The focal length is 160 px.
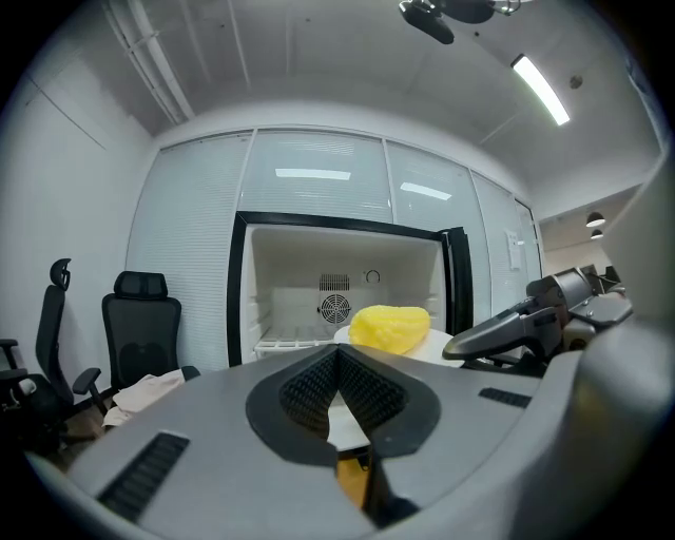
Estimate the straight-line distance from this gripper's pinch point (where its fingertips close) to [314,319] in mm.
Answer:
316

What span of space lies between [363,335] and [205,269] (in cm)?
101.9

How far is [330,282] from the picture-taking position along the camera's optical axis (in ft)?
1.417

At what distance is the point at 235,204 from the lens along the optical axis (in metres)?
0.864

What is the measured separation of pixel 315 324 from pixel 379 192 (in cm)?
99.7

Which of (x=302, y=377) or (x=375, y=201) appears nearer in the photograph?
(x=302, y=377)

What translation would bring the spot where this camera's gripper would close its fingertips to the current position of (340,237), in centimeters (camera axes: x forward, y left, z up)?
(14.9, 0.4, 10.3)

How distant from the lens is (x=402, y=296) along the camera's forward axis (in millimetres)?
401

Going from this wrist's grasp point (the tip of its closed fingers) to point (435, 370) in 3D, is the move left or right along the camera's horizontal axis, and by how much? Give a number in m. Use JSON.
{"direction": "right", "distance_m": 0.040}

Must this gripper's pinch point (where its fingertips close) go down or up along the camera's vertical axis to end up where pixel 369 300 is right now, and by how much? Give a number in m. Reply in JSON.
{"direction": "down", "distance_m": 0.040}

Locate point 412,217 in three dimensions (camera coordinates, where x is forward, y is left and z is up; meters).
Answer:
(1.063, -0.543, 0.364)

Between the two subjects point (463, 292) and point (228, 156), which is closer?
point (463, 292)

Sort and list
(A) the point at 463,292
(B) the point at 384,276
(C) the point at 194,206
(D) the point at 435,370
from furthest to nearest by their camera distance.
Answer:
(C) the point at 194,206, (B) the point at 384,276, (A) the point at 463,292, (D) the point at 435,370

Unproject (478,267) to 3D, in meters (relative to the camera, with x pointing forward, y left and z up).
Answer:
(1.137, -1.237, 0.005)

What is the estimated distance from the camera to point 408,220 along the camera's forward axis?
41.39 inches

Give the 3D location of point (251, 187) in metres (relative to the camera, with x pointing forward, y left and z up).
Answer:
(0.895, 0.560, 0.525)

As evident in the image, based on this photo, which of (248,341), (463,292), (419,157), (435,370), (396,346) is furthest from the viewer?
(419,157)

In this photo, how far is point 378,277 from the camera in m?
0.467

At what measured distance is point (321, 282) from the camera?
425mm

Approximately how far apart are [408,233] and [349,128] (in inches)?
54.69

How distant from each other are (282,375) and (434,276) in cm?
32.9

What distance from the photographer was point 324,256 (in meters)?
0.387

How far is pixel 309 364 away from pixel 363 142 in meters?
1.504

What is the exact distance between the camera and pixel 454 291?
27.0cm

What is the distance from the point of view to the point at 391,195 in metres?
1.056

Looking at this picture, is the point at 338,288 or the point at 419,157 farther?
the point at 419,157

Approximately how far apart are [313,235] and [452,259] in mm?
269
